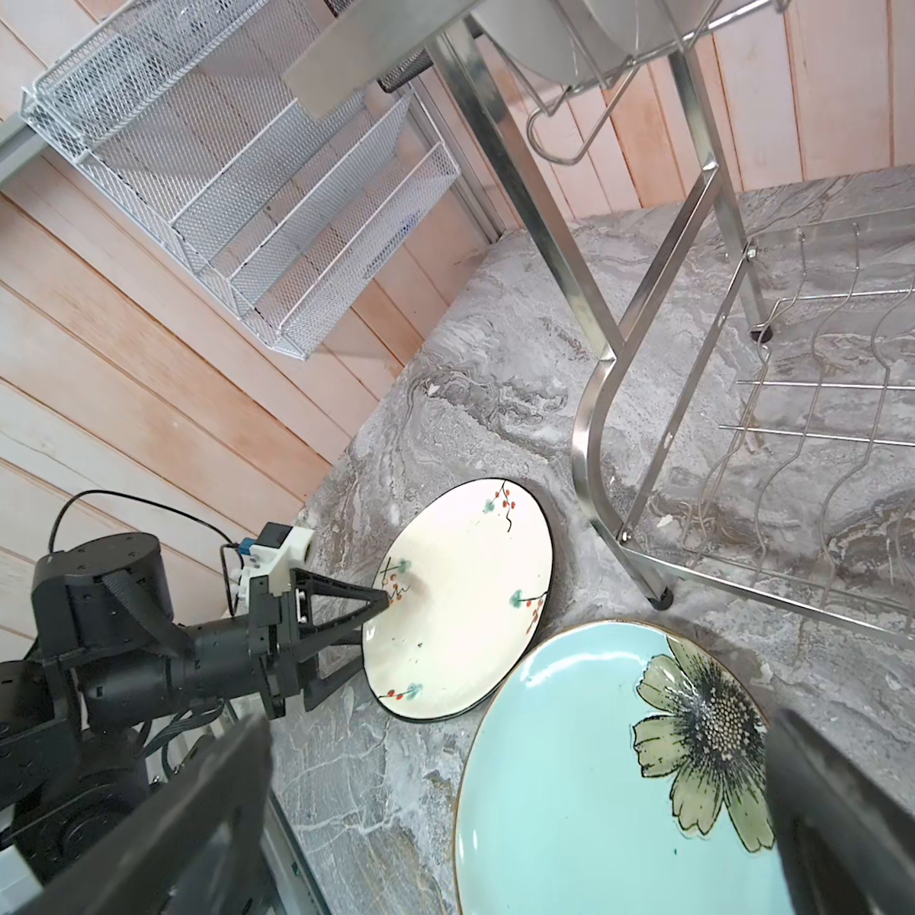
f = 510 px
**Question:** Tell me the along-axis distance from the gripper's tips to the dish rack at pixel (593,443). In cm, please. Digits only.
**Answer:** 18.7

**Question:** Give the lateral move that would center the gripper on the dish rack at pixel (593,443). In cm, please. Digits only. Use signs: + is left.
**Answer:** -3.6

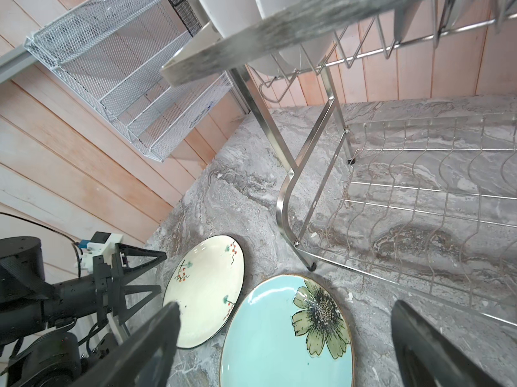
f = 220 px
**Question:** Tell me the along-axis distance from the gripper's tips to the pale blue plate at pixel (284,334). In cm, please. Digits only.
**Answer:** 13.8

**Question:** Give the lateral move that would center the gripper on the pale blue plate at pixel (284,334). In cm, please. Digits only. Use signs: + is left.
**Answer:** 0.6

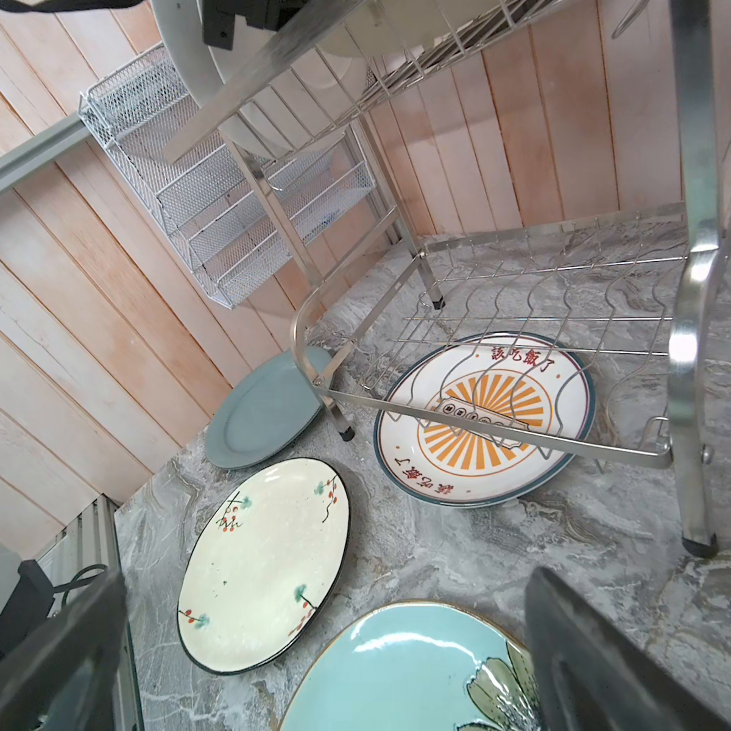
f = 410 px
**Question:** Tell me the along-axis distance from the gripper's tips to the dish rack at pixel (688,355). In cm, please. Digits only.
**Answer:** 11.3

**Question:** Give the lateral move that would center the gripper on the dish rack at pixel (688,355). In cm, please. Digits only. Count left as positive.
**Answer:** -17.0

